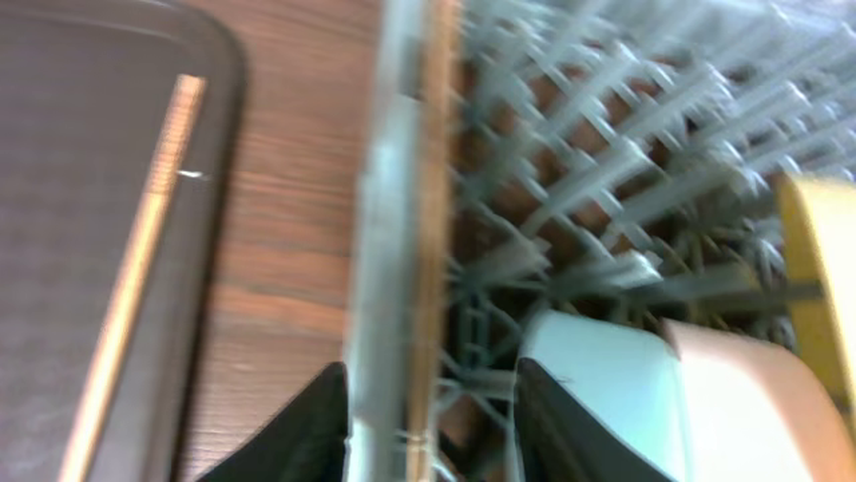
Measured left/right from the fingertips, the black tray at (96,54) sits 186 millimetres left.
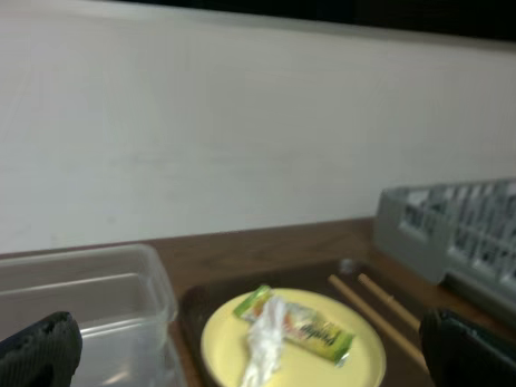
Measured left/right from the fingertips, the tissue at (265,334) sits 18 millimetres right.
